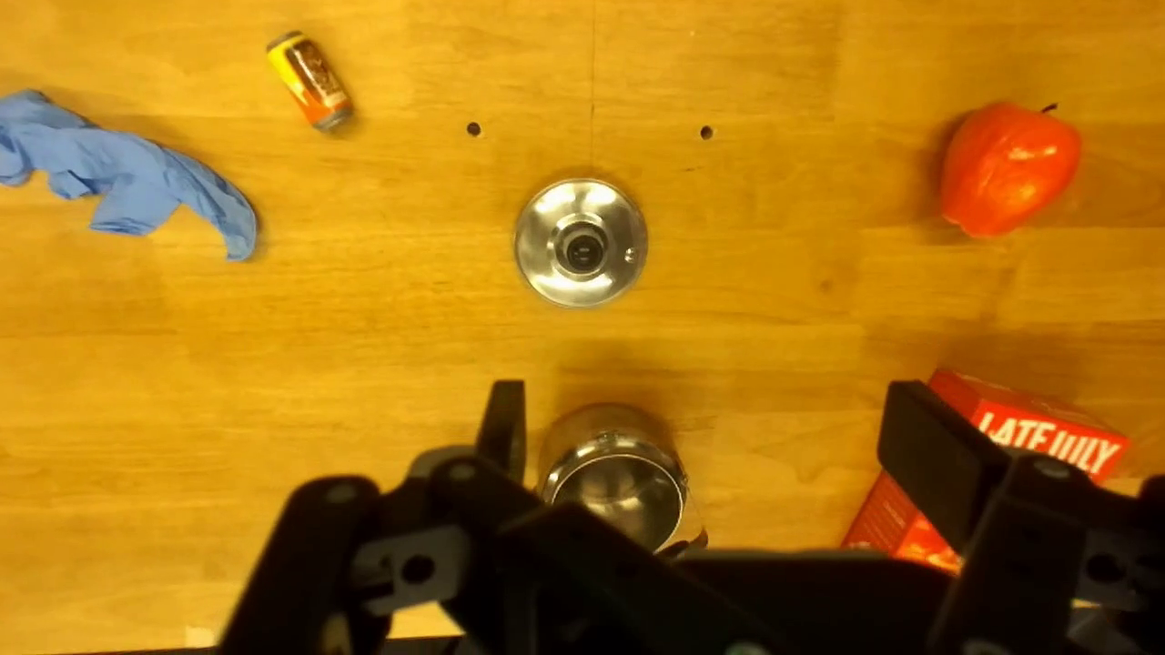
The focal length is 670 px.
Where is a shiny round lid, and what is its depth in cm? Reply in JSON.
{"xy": [580, 237], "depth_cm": 46.4}
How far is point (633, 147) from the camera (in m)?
0.461
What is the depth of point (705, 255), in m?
0.492
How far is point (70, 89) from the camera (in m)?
0.431
